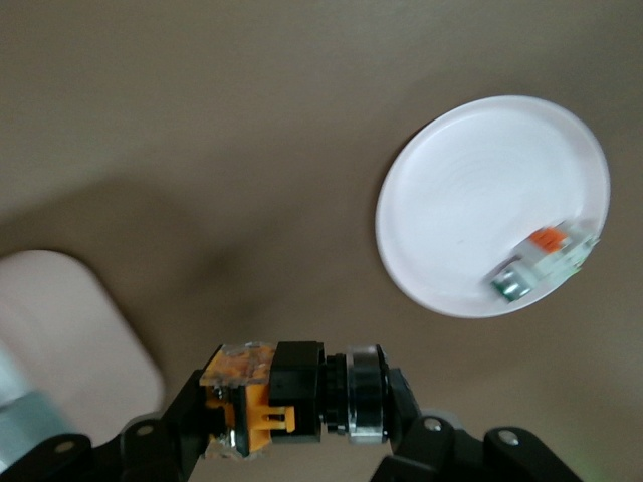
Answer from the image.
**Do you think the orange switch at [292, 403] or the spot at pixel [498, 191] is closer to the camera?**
The orange switch at [292, 403] is closer to the camera.

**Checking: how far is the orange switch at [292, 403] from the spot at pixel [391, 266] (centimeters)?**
21.4 centimeters

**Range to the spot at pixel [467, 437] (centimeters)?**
11.2 centimeters from the camera.

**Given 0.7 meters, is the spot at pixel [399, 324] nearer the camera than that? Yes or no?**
yes

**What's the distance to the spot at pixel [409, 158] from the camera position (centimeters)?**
Its depth is about 30.6 centimeters.

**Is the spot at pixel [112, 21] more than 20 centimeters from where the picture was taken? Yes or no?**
yes

